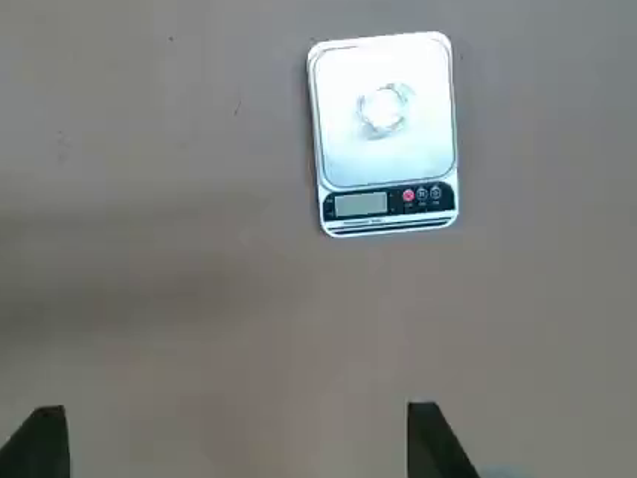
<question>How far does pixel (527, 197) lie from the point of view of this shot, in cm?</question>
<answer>64.3</answer>
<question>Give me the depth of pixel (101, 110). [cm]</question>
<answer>58.9</answer>
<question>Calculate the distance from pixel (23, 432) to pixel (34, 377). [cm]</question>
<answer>54.5</answer>
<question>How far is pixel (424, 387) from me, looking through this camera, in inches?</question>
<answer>26.9</answer>
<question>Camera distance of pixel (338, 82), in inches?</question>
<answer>22.5</answer>
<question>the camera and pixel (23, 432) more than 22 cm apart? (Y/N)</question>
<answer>N.</answer>
